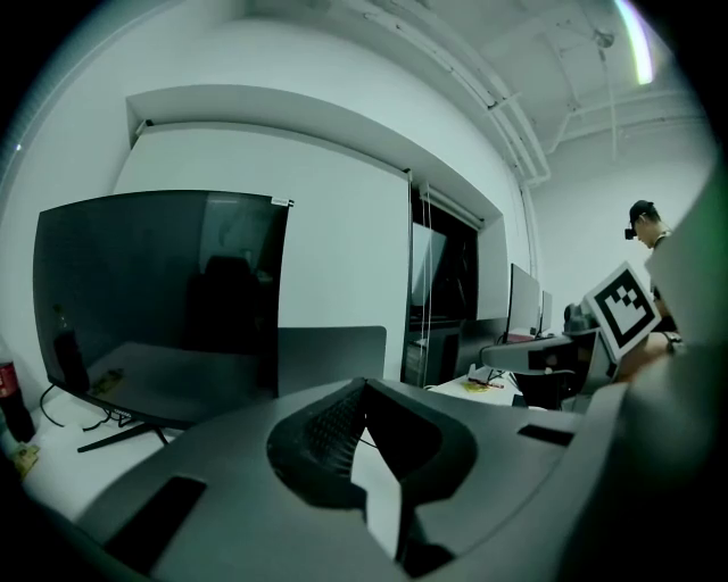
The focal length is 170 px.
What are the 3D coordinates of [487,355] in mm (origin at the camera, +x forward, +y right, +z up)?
(146, 126, -64)

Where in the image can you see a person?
(647,222)

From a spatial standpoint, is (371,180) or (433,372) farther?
(433,372)

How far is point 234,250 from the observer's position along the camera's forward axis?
0.617 feet

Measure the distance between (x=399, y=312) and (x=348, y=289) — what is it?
263mm

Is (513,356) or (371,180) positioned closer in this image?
(513,356)

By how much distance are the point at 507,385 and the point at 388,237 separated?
80.0 cm

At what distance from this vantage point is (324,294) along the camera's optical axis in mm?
584

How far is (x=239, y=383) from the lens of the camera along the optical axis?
0.656ft

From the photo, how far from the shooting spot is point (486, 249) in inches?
46.41

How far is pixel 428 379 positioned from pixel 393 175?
4.005 ft

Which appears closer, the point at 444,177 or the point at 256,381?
the point at 256,381

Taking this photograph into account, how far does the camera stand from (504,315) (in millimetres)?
1033

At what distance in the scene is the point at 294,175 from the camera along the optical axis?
0.53m

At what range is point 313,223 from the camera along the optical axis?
1.853 ft

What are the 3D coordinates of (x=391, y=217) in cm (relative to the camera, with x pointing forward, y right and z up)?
(72.7, 13.1, 33.5)

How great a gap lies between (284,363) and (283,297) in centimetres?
24.7

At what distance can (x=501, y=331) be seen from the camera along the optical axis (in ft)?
2.56
